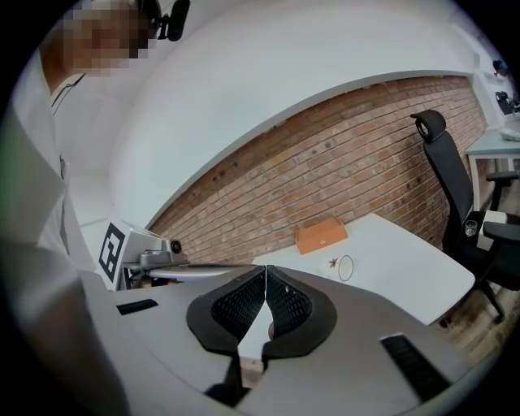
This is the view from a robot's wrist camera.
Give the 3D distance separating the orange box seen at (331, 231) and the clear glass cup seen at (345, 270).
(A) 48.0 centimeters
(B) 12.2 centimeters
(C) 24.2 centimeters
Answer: C
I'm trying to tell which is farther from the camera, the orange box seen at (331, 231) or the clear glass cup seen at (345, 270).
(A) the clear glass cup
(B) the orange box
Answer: B
